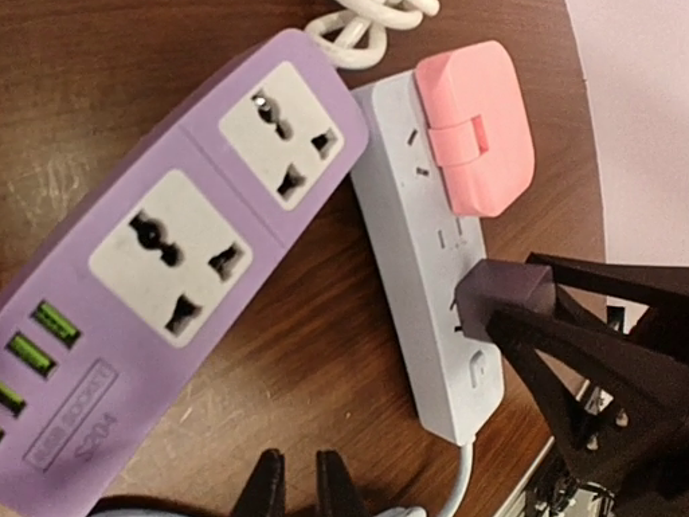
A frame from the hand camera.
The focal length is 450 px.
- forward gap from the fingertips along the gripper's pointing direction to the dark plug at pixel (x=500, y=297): 7 cm
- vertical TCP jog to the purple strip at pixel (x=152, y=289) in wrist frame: 3 cm up
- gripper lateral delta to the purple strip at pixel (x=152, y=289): 4 cm to the left
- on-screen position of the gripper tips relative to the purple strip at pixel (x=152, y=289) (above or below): below
